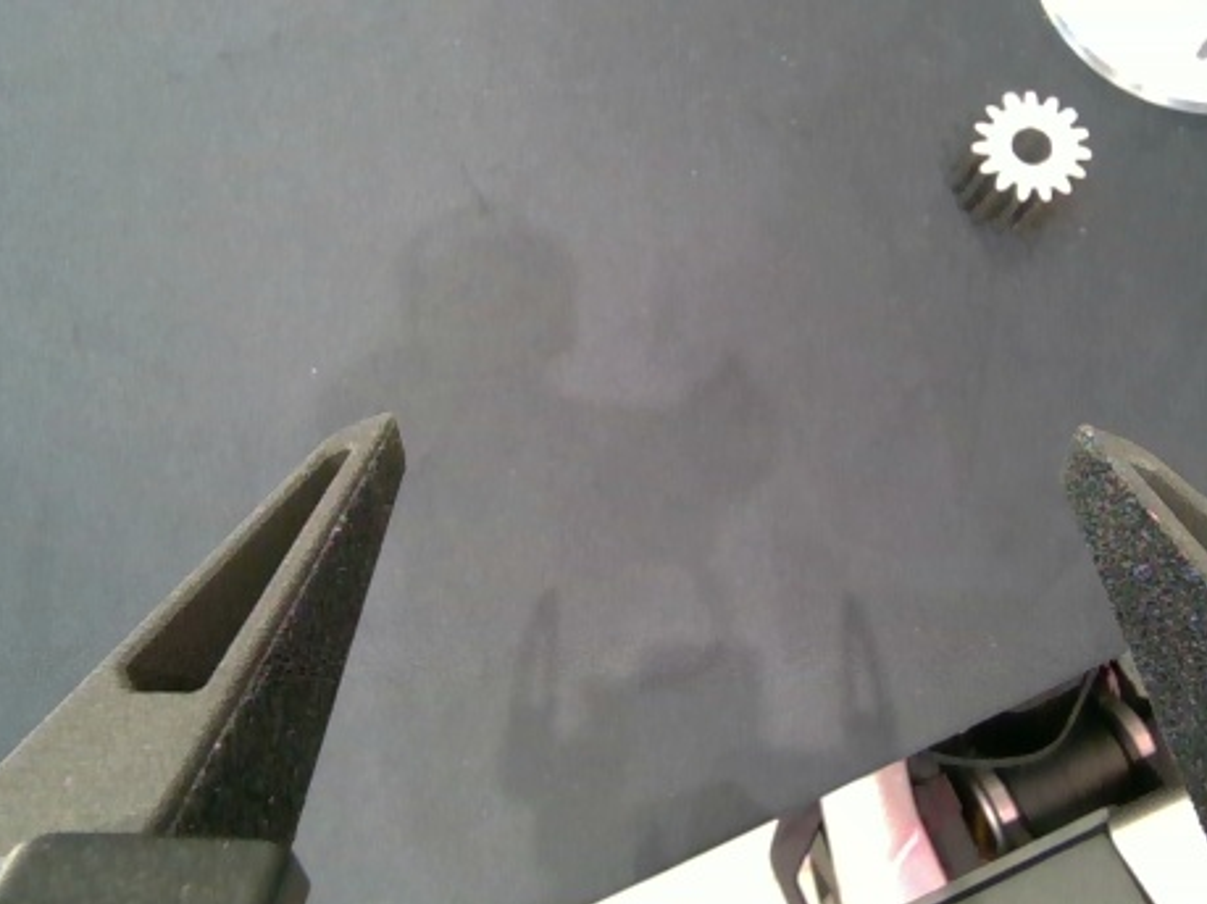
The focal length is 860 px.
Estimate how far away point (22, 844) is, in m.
0.061
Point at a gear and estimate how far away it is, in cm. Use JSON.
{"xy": [1021, 166], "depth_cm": 30.4}
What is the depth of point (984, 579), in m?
0.308
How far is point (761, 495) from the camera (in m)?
0.312
